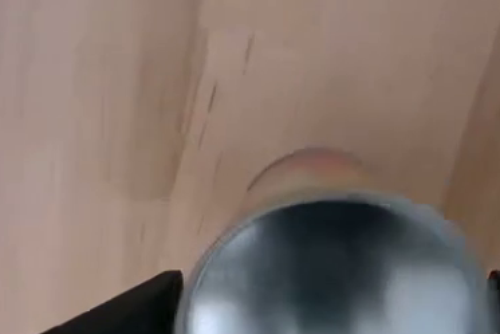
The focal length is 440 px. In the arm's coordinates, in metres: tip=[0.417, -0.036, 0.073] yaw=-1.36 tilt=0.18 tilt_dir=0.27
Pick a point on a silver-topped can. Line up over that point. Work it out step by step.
Silver-topped can: pixel (331, 319)
Where the gripper would land: (345, 287)
Offset right in the image ≈ -0.005 m
Offset up in the image ≈ 0.002 m
Image right, in the arm's axes = (cos(yaw), sin(yaw)) = (cos(-1.36), sin(-1.36)) = (0.209, -0.978)
Image up, in the arm's axes = (-sin(yaw), cos(yaw)) = (0.978, 0.209)
Move = offset right * image right + offset up * image up = -0.005 * (0.209, -0.978) + 0.002 * (0.978, 0.209) = (0.001, 0.005) m
Goal = tip + move = (0.417, -0.036) + (0.001, 0.005) = (0.418, -0.031) m
Length of the move = sqrt(0.001^2 + 0.005^2) = 0.005 m
Lined up already (within 0.02 m)? 0.005 < 0.02, so yes
